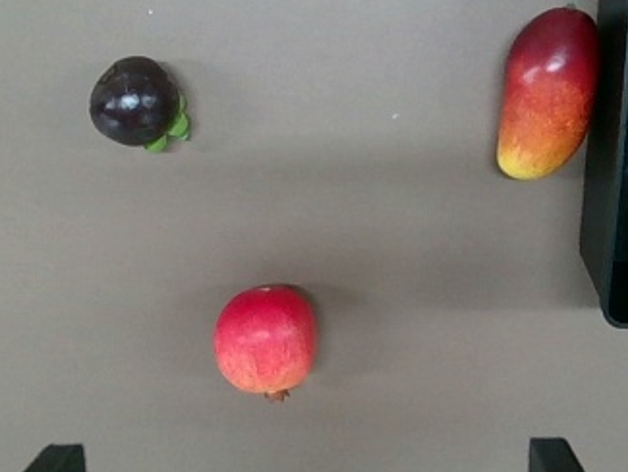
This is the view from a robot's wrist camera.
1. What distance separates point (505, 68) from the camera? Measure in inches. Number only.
21
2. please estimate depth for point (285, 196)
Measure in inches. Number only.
23
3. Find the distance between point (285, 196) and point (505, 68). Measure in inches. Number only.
7
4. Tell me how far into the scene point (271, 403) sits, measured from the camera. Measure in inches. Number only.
25
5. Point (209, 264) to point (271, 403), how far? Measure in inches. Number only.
5
